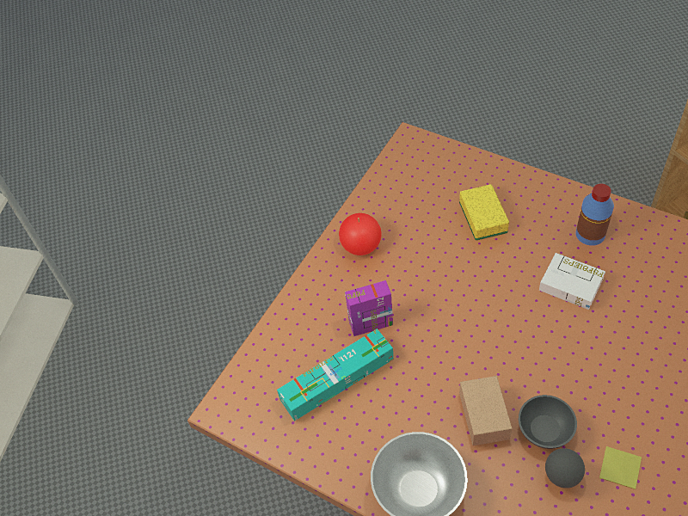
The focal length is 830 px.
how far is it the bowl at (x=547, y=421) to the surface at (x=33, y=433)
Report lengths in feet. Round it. about 5 ft
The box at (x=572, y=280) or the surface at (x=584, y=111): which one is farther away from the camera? the surface at (x=584, y=111)
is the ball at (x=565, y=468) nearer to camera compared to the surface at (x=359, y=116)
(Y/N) Y
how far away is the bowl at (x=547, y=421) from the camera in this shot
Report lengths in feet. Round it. about 4 ft
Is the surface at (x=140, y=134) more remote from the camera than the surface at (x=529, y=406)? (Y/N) Y
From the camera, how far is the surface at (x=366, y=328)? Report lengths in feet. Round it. about 5 ft
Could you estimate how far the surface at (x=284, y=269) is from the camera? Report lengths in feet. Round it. about 8 ft
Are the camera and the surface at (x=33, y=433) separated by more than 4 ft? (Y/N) Y
